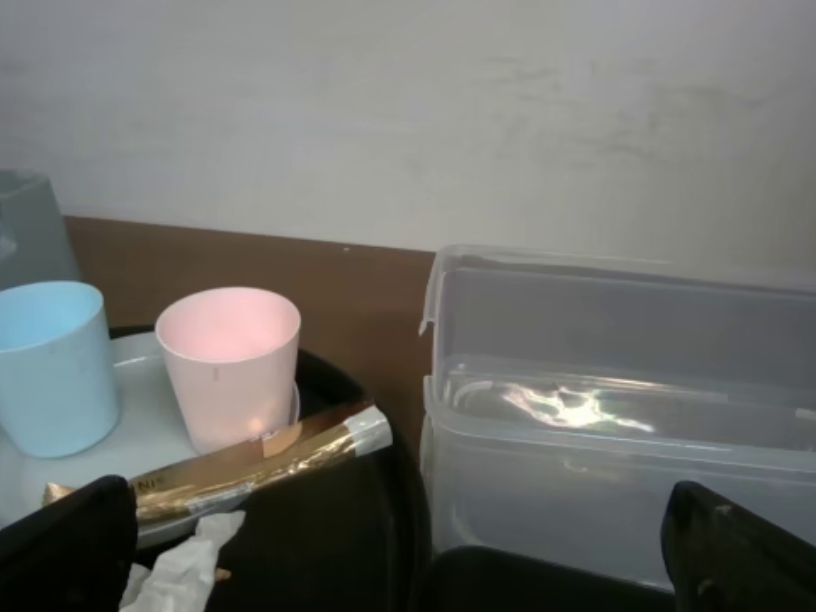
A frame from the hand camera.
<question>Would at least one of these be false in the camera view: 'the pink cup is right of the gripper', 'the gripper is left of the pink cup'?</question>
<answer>Yes.</answer>
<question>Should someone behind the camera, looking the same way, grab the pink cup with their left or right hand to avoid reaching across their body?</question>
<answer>Left.</answer>
